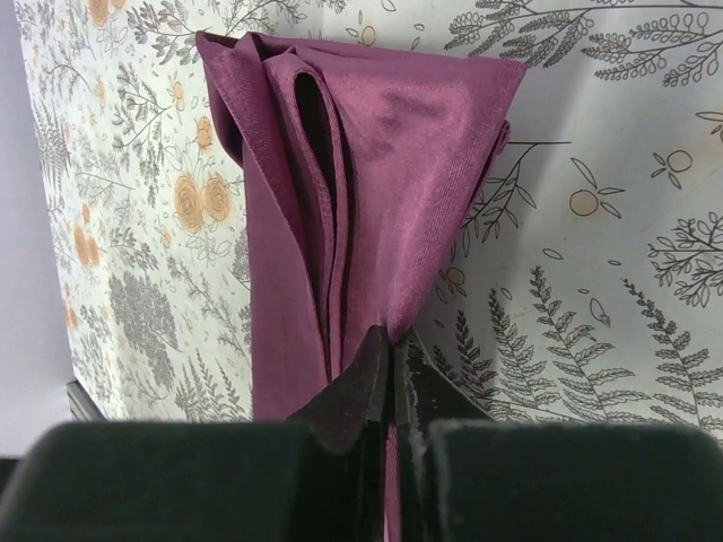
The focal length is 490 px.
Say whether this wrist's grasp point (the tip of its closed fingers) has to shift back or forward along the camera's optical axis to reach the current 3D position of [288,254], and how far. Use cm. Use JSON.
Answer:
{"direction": "forward", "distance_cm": 6.8}

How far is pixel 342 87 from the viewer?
18.2cm

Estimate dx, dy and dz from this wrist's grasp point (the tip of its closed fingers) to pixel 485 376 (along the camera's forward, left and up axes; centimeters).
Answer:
(3.4, -3.7, -2.0)

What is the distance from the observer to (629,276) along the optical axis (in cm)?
13.7

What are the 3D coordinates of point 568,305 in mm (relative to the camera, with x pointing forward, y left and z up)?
(152, -67, -11)

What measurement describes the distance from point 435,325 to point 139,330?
35.3 cm

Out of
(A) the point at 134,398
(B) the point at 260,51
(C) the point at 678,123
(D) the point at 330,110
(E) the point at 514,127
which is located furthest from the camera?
(A) the point at 134,398

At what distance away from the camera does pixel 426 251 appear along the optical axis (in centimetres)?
14.1

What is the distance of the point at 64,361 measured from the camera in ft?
2.38

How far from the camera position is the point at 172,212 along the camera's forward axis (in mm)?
356

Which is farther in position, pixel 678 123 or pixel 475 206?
pixel 475 206

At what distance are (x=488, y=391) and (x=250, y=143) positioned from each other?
0.447 feet

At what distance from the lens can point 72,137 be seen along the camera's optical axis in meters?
0.49

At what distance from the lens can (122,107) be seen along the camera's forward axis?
38.3 centimetres

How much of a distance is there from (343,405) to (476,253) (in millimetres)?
105

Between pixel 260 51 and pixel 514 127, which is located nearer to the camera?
pixel 514 127

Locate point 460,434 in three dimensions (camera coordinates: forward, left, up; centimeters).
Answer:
(3.2, -0.7, -1.1)

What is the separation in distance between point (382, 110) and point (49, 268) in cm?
65.3

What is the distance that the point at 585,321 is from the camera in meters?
0.15

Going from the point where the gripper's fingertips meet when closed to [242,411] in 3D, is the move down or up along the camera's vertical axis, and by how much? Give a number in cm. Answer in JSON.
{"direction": "down", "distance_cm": 7.7}

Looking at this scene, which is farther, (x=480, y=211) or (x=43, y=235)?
(x=43, y=235)

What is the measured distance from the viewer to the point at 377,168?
0.603 ft

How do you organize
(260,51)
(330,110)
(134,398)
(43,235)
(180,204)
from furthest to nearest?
(43,235) > (134,398) > (180,204) > (260,51) > (330,110)

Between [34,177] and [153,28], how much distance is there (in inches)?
16.05

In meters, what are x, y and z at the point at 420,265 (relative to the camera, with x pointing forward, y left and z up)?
(0.141, -0.017, 0.001)

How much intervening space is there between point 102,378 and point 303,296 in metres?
0.49

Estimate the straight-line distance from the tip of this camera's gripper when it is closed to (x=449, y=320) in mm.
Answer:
48
